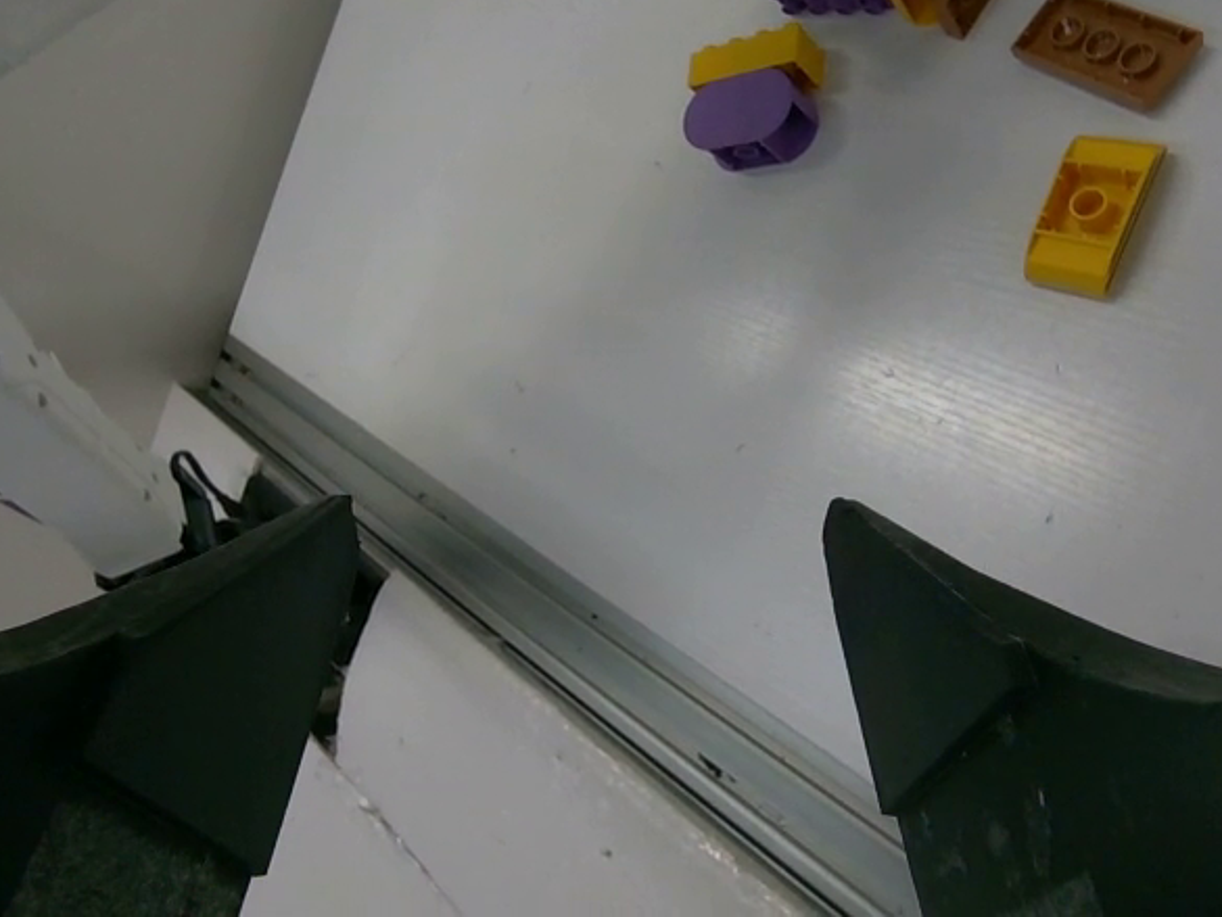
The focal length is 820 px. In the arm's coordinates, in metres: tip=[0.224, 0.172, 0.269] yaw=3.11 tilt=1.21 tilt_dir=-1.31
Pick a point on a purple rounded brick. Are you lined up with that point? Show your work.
Purple rounded brick: pixel (753, 122)
Going straight down, the gripper lands at: (976, 566)
Offset right in the picture ≈ -0.076 m
Offset up in the picture ≈ 0.219 m
Picture right, in the arm's axes = (cos(yaw), sin(yaw)) = (cos(3.11), sin(3.11)) = (-1.000, 0.032)
Picture up, in the arm's axes = (-sin(yaw), cos(yaw)) = (-0.032, -1.000)
Move = offset right · picture right + offset up · picture up = -0.076 · (-1.000, 0.032) + 0.219 · (-0.032, -1.000) = (0.069, -0.221) m
New position = tip + move = (0.224, 0.172) + (0.069, -0.221) = (0.293, -0.049) m
Length of the move = √(0.069² + (-0.221)²) = 0.232 m
Lined up (within 0.02 m)? 0.232 ≥ 0.02, so no
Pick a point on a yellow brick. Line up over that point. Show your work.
Yellow brick: pixel (784, 49)
Going straight down, the gripper lands at: (976, 566)
Offset right in the picture ≈ -0.056 m
Offset up in the picture ≈ 0.251 m
Picture right, in the arm's axes = (cos(yaw), sin(yaw)) = (cos(3.11), sin(3.11)) = (-1.000, 0.032)
Picture up, in the arm's axes = (-sin(yaw), cos(yaw)) = (-0.032, -1.000)
Move = offset right · picture right + offset up · picture up = -0.056 · (-1.000, 0.032) + 0.251 · (-0.032, -1.000) = (0.048, -0.253) m
New position = tip + move = (0.224, 0.172) + (0.048, -0.253) = (0.272, -0.081) m
Length of the move = √(0.048² + (-0.253)²) = 0.258 m
Lined up to begin with (within 0.02 m)? 0.258 ≥ 0.02, so no
